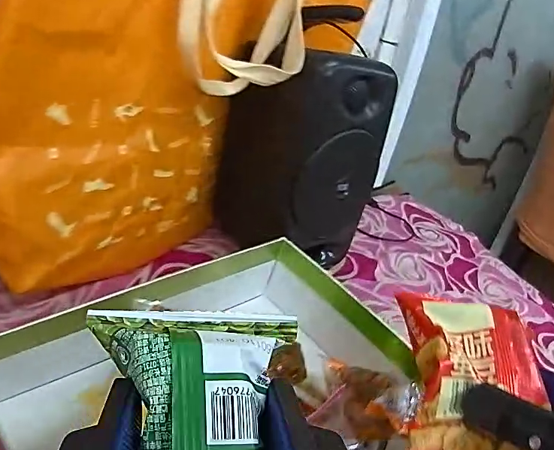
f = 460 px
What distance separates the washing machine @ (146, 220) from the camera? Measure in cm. I don't see the washing machine anywhere in the frame.
the depth at the orange tote bag @ (110, 97)? Measure in cm. About 32.4 cm
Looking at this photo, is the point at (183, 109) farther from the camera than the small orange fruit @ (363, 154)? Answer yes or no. I can't answer that: there isn't a small orange fruit in the photo.
Is there a green snack packet in this image? Answer yes or no. Yes
